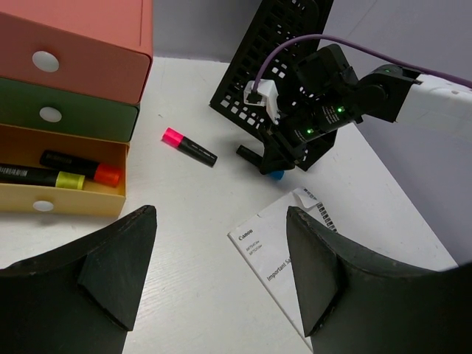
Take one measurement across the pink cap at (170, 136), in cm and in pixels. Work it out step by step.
Physical size ≈ 3.2 cm
Edges: (164, 133), (180, 142)
Size in the image = √((180 − 164)² + (142 − 133)²) = 18 px
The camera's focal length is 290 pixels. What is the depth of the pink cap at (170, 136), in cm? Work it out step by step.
Depth = focal length × physical size / size in the image = 290 × 3.2 / 18 = 51.6 cm
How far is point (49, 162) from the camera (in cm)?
39.5
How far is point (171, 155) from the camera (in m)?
0.51
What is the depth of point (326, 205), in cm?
61.5
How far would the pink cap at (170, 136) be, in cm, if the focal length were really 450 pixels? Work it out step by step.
Depth = focal length × physical size / size in the image = 450 × 3.2 / 18 = 80.0 cm
